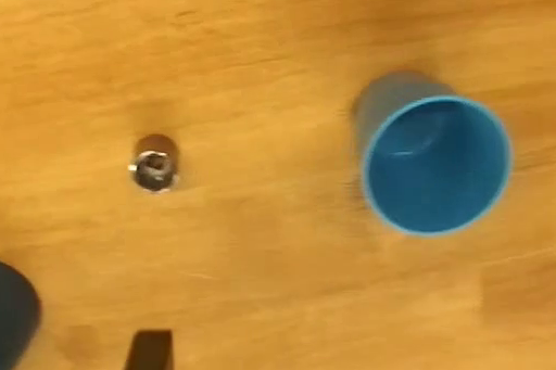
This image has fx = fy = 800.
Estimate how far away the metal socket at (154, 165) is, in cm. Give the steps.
True span ~ 3.4 cm
Endpoints: (154, 135), (154, 192)
Apparent span = 192 - 135 = 57 px
Depth = focal length * true span / apparent span = 800 * 3.4 / 57 = 47.7 cm
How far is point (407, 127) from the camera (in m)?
0.464
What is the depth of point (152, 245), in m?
0.517
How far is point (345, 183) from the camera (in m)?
0.500
